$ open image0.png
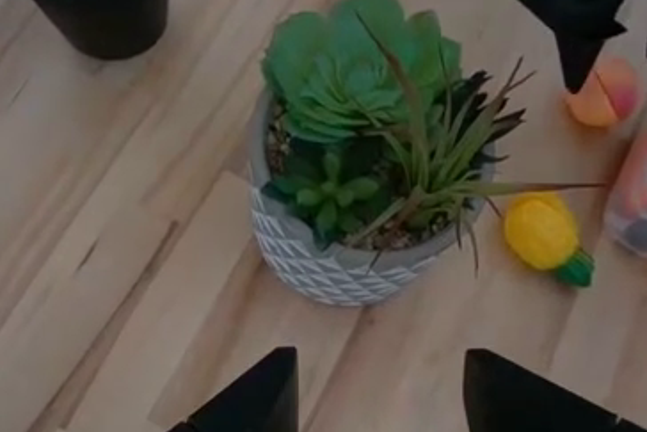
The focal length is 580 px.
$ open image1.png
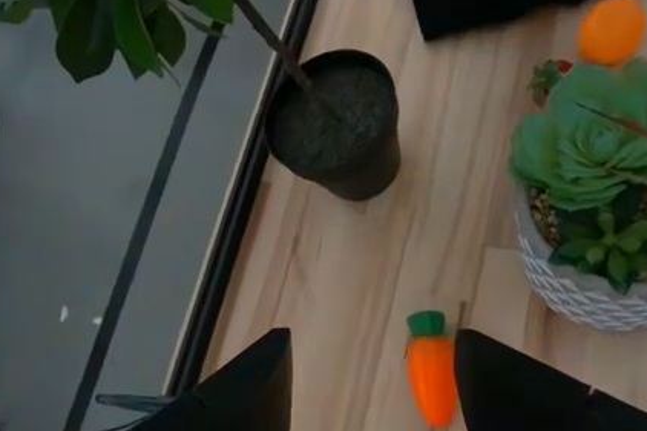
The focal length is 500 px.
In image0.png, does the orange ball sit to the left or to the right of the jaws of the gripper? Right.
